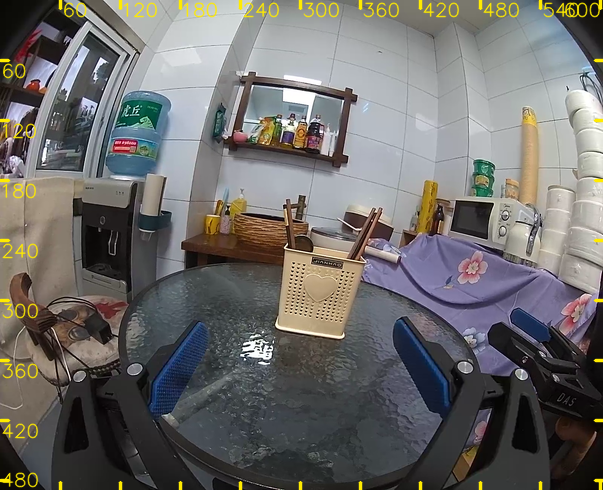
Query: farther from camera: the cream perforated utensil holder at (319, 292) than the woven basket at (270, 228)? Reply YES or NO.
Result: NO.
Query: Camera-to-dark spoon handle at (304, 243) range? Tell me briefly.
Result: Estimated at 430 mm.
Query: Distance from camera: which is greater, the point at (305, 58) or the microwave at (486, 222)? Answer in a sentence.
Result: The point at (305, 58) is further.
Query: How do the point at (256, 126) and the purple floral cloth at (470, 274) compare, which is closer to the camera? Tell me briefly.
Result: The purple floral cloth at (470, 274), it seems.
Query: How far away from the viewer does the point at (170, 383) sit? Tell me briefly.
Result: 73 mm.
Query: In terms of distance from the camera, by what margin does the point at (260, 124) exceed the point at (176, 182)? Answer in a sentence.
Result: That's about 279 mm.
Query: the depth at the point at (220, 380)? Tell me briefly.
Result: Around 256 mm.
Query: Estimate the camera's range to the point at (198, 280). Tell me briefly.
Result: Roughly 569 mm.
